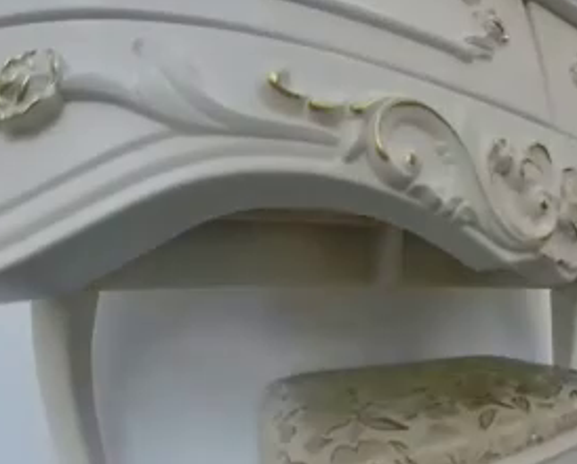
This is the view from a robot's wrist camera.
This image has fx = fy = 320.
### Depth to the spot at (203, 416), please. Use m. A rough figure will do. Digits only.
0.46

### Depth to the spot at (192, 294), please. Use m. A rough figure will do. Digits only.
0.50

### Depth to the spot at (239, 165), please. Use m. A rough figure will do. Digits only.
0.11

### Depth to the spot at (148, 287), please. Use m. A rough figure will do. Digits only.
0.44

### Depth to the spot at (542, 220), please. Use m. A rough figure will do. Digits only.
0.12

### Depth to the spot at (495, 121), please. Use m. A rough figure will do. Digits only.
0.14

